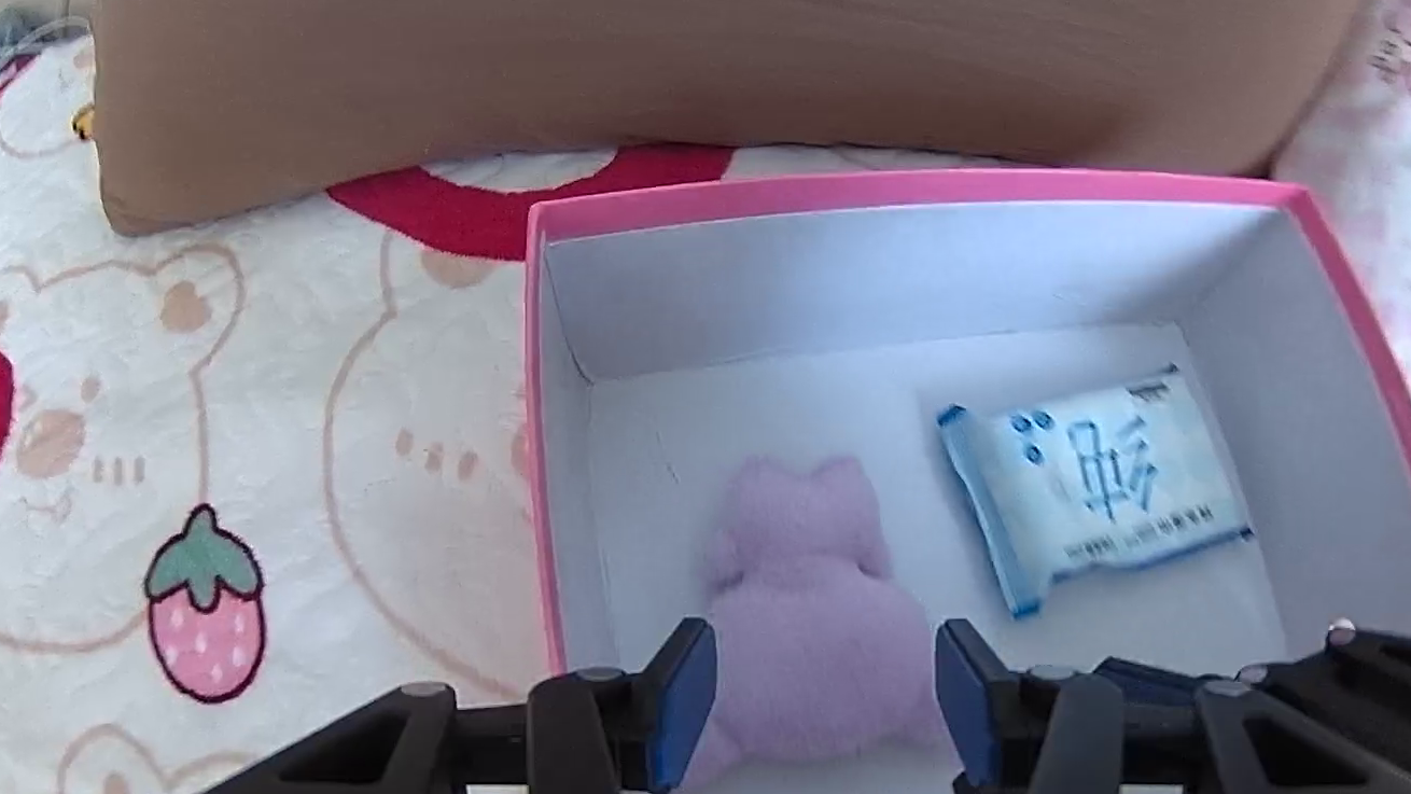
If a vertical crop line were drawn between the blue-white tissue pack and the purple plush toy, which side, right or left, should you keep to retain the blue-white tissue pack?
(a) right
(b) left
a
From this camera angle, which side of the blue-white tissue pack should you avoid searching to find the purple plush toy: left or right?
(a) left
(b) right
b
